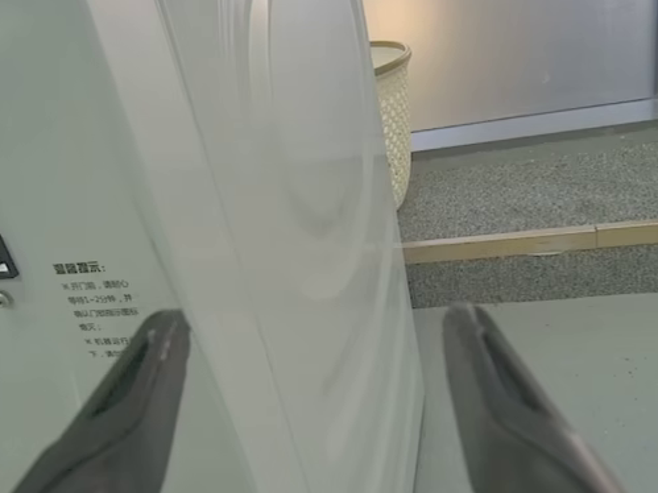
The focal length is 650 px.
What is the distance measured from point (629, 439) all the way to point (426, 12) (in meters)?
0.785

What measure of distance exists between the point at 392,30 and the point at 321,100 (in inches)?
31.69

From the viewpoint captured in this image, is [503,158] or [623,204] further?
[503,158]

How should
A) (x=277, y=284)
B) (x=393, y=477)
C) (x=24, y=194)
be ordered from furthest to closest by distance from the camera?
(x=393, y=477)
(x=277, y=284)
(x=24, y=194)

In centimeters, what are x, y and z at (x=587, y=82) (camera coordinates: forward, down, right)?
(119.0, -30.1, 47.2)

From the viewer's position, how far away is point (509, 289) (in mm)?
1028

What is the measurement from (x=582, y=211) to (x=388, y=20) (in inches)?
19.36

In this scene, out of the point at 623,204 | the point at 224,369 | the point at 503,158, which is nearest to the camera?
the point at 224,369

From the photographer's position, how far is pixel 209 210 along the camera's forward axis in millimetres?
287

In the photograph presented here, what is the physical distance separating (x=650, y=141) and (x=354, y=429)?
916 mm

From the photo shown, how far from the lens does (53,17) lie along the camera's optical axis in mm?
214

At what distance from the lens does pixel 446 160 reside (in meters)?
1.254

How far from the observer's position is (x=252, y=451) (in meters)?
0.315

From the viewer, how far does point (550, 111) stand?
1.231 m

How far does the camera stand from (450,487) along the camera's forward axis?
0.750 metres

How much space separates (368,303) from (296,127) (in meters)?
0.214

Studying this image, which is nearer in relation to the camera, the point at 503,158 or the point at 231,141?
the point at 231,141

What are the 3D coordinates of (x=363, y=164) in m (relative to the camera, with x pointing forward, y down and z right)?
(0.570, -0.072, 0.029)

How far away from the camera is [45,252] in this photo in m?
0.262

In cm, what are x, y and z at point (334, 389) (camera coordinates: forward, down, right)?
(45.7, 10.0, 0.3)

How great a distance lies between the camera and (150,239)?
25.2 centimetres

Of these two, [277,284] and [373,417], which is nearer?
[277,284]

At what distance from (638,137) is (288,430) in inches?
40.11
